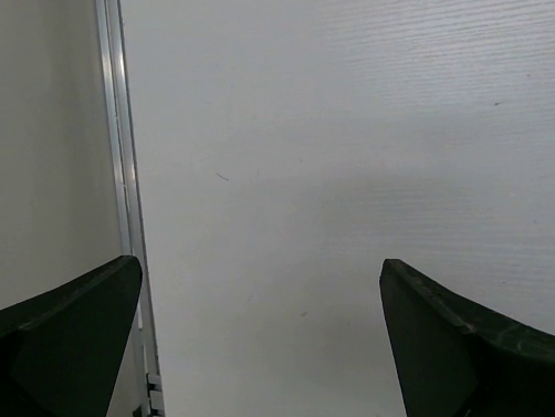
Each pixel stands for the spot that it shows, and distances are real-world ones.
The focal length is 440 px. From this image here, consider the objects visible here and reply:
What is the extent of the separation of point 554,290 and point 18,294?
16.70 inches

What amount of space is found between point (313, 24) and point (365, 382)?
292 mm

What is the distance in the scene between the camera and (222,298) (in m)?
0.40

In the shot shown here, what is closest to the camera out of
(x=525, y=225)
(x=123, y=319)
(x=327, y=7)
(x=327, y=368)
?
(x=123, y=319)

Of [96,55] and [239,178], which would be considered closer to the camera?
[239,178]

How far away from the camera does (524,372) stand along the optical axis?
6.2 centimetres

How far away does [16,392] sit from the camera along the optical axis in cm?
7.9

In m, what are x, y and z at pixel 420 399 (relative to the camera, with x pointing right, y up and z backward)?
(0.036, -0.048, -0.107)

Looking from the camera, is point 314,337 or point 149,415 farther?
point 149,415

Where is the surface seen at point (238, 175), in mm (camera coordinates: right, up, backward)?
(-34, 29, -377)

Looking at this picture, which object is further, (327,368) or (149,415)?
(149,415)

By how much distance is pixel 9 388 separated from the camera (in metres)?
0.08

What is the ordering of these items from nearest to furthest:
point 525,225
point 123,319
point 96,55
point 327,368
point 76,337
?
point 76,337
point 123,319
point 525,225
point 327,368
point 96,55

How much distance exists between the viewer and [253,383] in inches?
15.69

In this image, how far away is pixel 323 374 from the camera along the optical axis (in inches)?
14.67

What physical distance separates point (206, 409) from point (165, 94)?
0.997 feet

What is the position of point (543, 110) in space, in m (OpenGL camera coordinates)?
(0.180, 0.066, -0.294)

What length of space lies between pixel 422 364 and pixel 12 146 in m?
0.38

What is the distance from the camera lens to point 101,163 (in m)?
0.44

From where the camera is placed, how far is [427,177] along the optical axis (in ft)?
1.06

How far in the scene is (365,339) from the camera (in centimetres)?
35.6

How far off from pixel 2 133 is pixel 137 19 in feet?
0.50

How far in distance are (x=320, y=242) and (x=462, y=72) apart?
0.541ft
